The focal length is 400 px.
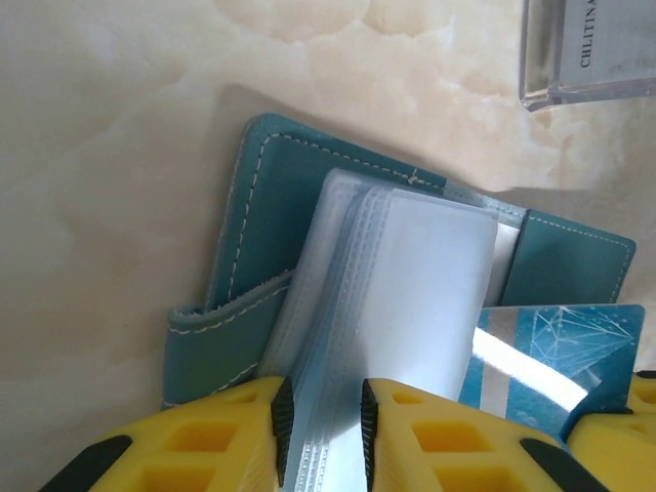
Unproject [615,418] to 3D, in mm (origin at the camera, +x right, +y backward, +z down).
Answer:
(95, -128, 54)

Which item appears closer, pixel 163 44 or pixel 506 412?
pixel 163 44

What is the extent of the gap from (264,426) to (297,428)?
0.069 feet

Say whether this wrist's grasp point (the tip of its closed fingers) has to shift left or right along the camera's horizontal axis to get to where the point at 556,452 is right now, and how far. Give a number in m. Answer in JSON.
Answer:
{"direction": "right", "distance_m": 0.034}

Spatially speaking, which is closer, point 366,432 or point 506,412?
point 366,432

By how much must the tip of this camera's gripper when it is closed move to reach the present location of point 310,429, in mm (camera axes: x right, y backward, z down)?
(-3, 6, 5)

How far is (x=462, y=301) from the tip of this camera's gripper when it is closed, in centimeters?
4.6

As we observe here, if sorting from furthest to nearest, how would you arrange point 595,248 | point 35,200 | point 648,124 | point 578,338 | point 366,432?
point 648,124, point 595,248, point 578,338, point 366,432, point 35,200

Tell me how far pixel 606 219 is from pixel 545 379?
0.332 ft

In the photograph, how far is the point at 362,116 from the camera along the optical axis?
95 millimetres

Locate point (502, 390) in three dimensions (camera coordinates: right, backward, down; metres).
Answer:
(0.057, -0.125, 0.044)

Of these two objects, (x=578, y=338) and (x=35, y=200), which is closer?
(x=35, y=200)

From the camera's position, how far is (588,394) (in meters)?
0.129

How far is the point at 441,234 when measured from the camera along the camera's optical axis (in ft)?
0.321

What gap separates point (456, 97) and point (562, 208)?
8.0 centimetres

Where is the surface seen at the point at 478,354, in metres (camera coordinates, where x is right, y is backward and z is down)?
(0.046, -0.119, 0.031)

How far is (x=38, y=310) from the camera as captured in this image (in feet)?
0.223

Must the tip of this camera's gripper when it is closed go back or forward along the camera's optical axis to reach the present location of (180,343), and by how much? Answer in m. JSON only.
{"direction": "back", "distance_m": 0.019}

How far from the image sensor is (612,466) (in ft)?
0.406

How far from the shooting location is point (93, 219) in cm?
6.9

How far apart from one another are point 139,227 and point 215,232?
14 millimetres

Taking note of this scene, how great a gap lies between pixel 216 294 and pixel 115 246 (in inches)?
0.82

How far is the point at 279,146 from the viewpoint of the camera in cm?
8.0

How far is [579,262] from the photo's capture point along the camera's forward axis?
0.478ft

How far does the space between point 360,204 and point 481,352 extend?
6.7cm

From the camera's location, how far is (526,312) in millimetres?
117

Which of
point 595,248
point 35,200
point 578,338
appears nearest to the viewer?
point 35,200
